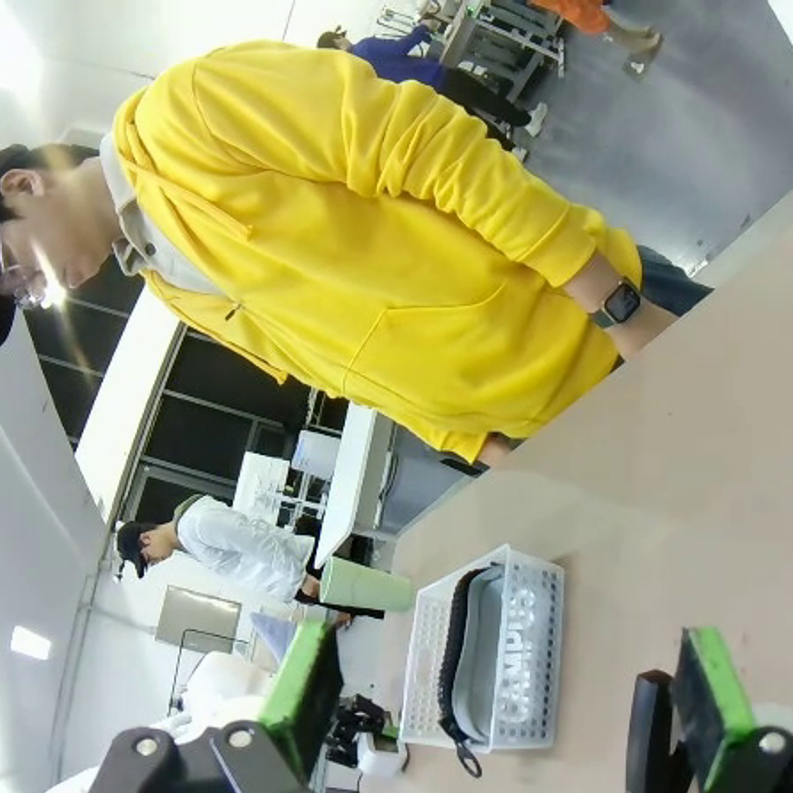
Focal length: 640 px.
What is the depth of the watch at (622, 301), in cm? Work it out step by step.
Actual size ≈ 5.9 cm
Edges: (602, 327), (634, 287)
Apparent size = √((634 − 602)² + (327 − 287)²) = 51 px
Depth = focal length × actual size ÷ apparent size = 640 × 5.9 ÷ 51 = 74.0 cm
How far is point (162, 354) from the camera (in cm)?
488.0
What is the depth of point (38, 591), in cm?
340.4
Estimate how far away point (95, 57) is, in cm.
304.7
